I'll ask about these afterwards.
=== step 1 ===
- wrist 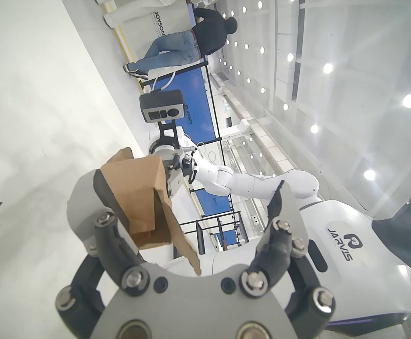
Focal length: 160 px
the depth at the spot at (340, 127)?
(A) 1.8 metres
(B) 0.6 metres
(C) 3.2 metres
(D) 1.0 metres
C
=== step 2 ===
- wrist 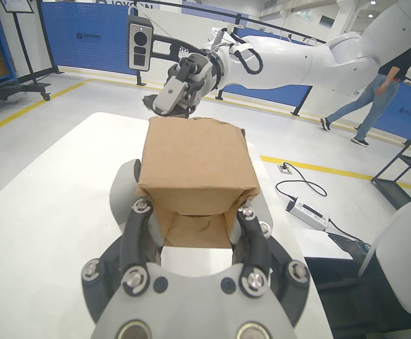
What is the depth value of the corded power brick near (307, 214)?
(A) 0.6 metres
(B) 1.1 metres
B
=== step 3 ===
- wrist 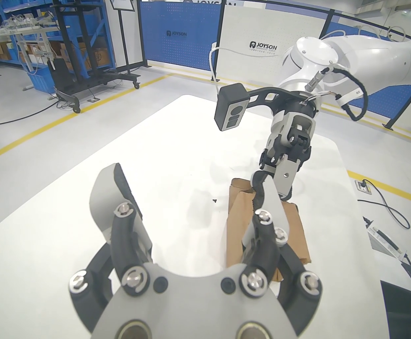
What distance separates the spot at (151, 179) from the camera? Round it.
0.3 metres
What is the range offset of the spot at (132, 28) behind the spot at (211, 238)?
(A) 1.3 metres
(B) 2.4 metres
B
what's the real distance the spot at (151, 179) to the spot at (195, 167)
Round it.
0.1 metres
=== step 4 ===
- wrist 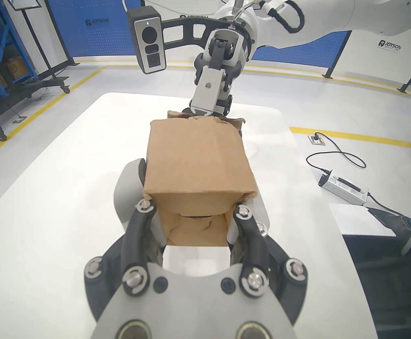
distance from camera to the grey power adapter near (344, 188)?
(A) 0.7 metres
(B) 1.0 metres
B
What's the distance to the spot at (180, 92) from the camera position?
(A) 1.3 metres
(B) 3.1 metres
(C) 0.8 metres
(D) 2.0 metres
D
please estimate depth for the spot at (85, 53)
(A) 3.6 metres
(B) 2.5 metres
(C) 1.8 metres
B
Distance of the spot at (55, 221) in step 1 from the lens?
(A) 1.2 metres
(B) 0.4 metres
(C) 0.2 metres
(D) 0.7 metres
C
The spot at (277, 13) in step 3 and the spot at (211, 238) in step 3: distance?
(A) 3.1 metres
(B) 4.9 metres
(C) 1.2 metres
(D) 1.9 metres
A
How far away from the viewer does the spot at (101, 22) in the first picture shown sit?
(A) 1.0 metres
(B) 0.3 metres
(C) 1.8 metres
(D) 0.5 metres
C
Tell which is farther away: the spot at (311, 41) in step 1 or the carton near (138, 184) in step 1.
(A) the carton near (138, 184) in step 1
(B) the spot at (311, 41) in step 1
B
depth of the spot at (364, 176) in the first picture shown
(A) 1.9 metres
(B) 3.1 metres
B
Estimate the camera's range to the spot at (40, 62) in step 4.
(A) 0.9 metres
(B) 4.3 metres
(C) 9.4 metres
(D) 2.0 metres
D
